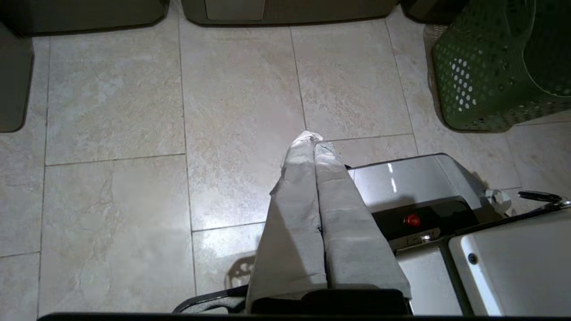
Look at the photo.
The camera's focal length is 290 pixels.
Which sits in front relative to the camera, point (279, 60) or point (43, 281)? Answer: Point (43, 281) is closer.
How far off is point (211, 120) from whoever took this picture? Answer: That's 32.2 inches.
How far away from the viewer does point (213, 194) sit? Answer: It's roughly 30.4 inches from the lens.
What's the range from the camera to point (491, 92)? Answer: 28.5 inches, roughly.
Point (44, 160) is how far from point (43, 281)? Answer: Close to 11.5 inches.
Please report the distance between the lens and point (44, 160). Answer: Around 28.8 inches.
How far into the scene is point (257, 188), counting from the camera? Answer: Looks like 31.2 inches.
